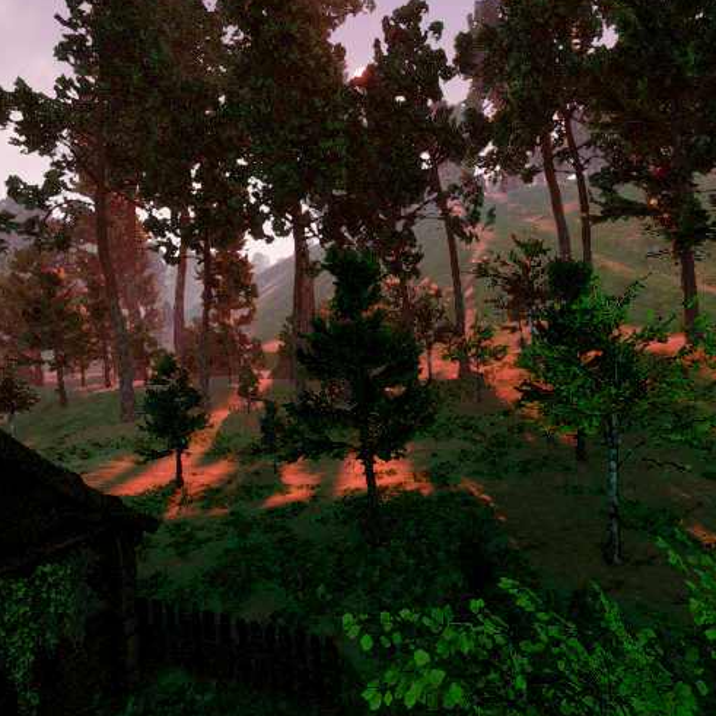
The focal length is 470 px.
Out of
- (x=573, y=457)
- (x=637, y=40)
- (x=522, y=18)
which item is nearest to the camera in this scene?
(x=573, y=457)

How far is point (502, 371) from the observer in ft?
110

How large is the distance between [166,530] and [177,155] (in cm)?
2627

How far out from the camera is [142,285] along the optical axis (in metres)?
74.6

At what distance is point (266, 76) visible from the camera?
30.4 m

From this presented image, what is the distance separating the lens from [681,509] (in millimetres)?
15471

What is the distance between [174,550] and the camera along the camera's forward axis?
1630 cm

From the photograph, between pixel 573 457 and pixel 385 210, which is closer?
pixel 573 457

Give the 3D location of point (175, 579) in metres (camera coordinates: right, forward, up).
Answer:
(-5.31, 14.60, -6.51)

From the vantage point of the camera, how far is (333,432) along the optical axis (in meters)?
30.5

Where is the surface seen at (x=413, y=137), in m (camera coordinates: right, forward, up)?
(4.42, 35.42, 17.27)

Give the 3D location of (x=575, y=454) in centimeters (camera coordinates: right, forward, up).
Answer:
(985, 2064, -432)

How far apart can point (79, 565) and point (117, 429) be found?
87.8 ft

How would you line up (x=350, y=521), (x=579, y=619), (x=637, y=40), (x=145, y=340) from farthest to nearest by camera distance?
(x=145, y=340) → (x=637, y=40) → (x=350, y=521) → (x=579, y=619)

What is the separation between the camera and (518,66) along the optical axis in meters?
31.2

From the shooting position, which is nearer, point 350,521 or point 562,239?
point 350,521

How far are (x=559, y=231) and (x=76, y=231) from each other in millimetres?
64229

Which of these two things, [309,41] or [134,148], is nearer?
[309,41]

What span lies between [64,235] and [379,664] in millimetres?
35172

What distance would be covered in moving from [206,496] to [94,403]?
24.4 metres

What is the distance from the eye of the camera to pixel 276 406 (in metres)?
24.3

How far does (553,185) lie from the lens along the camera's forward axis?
38194 mm

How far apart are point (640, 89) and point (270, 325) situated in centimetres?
6024
